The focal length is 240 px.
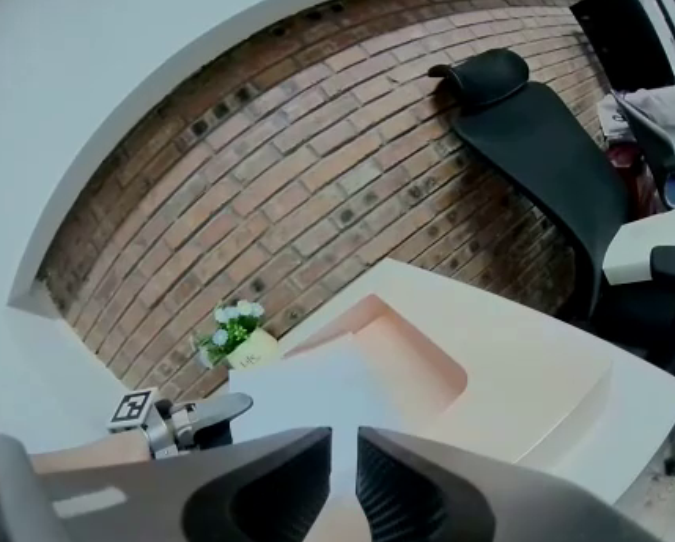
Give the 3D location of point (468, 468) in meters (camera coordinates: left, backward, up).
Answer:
(-0.041, -0.053, -0.060)

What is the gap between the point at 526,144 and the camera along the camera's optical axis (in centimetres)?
43.6

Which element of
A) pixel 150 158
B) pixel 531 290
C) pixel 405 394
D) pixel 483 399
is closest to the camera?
pixel 483 399

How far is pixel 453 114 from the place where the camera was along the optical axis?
0.61 metres

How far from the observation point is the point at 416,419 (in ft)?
0.57

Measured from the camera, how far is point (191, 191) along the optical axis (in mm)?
546

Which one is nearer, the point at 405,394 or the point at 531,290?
the point at 405,394

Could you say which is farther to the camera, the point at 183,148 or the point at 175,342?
the point at 175,342

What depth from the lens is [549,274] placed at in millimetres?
742

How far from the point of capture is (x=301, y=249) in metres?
0.61

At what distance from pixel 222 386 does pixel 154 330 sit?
0.844 feet

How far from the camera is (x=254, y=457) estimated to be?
0.06 m

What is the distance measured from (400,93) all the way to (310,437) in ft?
2.52

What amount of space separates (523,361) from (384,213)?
554 millimetres

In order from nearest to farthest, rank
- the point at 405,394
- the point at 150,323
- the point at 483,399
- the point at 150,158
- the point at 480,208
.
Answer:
1. the point at 483,399
2. the point at 405,394
3. the point at 150,158
4. the point at 150,323
5. the point at 480,208

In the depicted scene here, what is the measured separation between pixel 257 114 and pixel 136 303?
597 millimetres

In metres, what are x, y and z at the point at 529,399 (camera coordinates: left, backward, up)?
(-0.097, -0.088, -0.061)

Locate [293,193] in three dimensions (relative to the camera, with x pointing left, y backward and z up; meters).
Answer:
(0.109, -0.585, 0.195)

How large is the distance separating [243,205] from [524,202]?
866mm

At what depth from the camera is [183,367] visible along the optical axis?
0.60 meters

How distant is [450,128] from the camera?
612 millimetres

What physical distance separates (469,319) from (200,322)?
648 mm

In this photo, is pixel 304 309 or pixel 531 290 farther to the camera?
pixel 531 290
